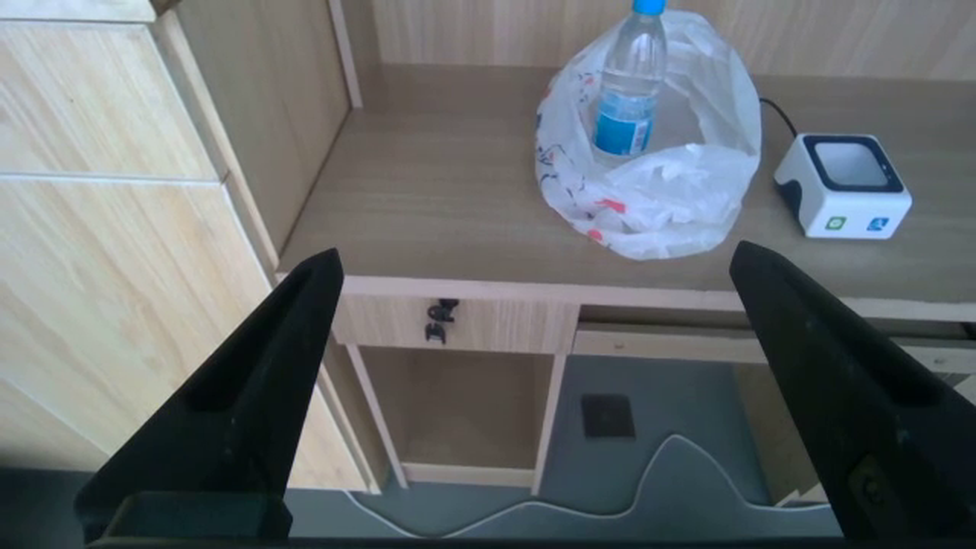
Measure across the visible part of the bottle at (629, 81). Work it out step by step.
Physical span ≈ 5.8 cm
Endpoints: (603, 75), (659, 88)
Span in the image = √((659 − 603)² + (88 − 75)²) = 57 px
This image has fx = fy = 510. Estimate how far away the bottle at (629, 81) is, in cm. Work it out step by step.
Depth = focal length × physical span / span in the image = 510 × 5.8 / 57 = 51.9 cm
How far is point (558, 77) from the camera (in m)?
0.589
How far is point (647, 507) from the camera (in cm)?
102.8
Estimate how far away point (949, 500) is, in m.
0.070
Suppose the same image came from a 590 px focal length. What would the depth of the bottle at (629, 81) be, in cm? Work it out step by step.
Depth = focal length × physical span / span in the image = 590 × 5.8 / 57 = 60.0 cm
